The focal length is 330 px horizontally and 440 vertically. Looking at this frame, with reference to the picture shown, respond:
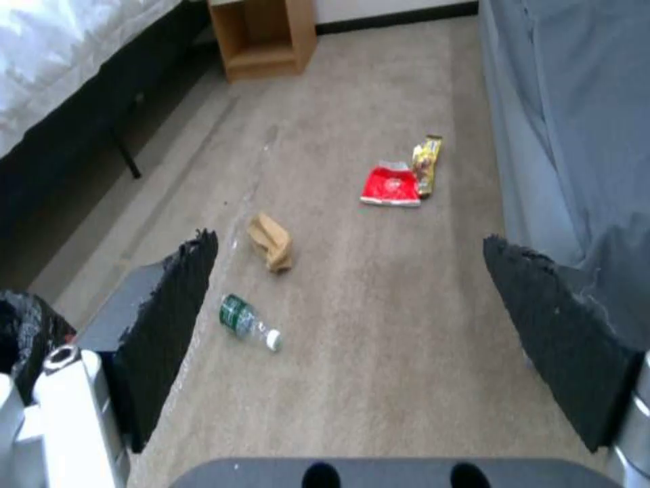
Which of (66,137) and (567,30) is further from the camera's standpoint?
(66,137)

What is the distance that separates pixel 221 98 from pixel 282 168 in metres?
0.674

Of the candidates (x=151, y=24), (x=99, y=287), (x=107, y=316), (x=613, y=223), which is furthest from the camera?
(x=151, y=24)

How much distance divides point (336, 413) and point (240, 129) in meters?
1.038

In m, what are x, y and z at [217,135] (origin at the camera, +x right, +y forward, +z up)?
(-0.458, 1.387, 0.348)

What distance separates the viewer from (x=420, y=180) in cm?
96.2

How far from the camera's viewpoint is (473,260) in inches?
30.66

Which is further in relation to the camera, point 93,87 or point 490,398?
point 93,87

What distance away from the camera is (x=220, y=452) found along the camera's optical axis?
625 millimetres

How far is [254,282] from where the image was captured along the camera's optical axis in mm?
865

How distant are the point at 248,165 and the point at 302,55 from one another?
0.645m

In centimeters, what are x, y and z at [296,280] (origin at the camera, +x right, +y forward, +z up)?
(-7.3, 84.2, -6.6)

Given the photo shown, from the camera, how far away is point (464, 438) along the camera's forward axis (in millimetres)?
566

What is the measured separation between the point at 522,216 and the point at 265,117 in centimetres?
109.6

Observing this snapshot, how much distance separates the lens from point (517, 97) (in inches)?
24.93

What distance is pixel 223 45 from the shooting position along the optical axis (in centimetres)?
162.8

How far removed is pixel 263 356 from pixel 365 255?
0.316 metres

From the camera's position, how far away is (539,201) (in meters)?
0.474

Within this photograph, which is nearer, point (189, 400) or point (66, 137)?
point (189, 400)

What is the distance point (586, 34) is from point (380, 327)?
1.842 ft

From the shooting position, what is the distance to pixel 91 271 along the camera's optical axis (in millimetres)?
1011

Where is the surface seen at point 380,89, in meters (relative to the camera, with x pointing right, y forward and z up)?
(0.227, 1.366, 0.488)

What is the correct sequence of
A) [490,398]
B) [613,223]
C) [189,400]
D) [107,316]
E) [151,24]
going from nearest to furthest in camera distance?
[107,316] → [613,223] → [490,398] → [189,400] → [151,24]
